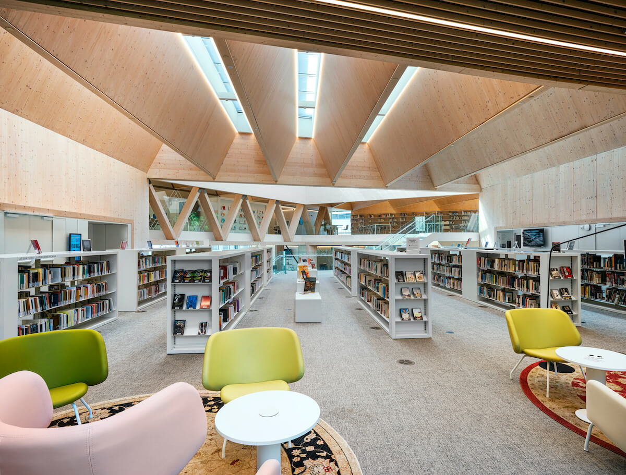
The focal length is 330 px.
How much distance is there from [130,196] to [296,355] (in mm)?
9491

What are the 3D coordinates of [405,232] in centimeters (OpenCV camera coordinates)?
(478, -27, 1725)

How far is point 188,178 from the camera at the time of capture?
11.3m

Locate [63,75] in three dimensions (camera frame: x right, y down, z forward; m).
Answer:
(-5.01, -3.26, 6.70)

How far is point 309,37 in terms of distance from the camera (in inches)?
133

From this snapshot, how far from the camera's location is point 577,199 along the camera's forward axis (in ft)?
33.9

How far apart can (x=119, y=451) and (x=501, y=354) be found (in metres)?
5.23

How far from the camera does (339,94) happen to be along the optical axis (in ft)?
24.7

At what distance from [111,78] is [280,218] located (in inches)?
560

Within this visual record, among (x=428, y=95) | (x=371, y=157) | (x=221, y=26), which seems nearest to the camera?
(x=221, y=26)

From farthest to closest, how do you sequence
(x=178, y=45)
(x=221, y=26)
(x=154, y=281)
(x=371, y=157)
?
(x=371, y=157)
(x=154, y=281)
(x=178, y=45)
(x=221, y=26)

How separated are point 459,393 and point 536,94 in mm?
4811

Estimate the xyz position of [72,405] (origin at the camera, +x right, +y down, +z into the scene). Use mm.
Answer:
(-2225, 1556, 3080)

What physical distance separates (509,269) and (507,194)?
654 cm

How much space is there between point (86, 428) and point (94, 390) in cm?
308

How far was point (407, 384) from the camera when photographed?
13.3 ft

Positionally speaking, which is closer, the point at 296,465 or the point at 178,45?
the point at 296,465

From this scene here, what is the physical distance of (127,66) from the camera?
5.59 metres

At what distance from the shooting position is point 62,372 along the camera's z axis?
306 centimetres

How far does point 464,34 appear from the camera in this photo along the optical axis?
332 cm

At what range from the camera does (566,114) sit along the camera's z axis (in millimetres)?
7371

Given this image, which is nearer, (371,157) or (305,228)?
(371,157)

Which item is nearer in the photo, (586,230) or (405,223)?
(586,230)
